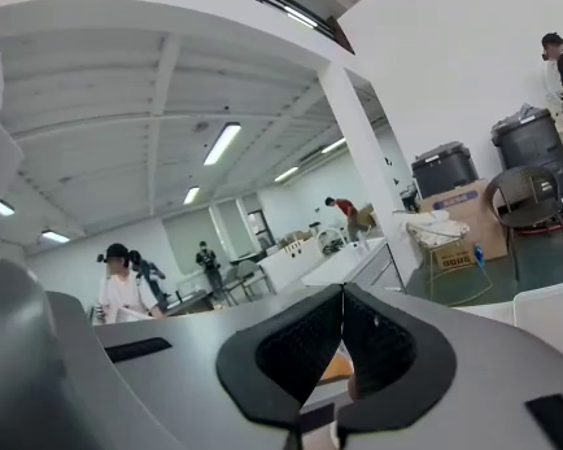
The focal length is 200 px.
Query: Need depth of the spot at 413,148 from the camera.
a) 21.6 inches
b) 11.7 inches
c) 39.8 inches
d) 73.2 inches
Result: d
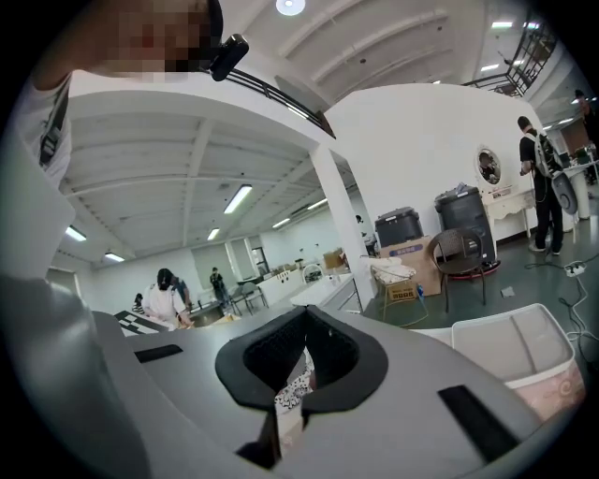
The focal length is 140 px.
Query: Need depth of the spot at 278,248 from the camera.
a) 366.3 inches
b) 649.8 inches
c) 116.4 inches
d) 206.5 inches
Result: d
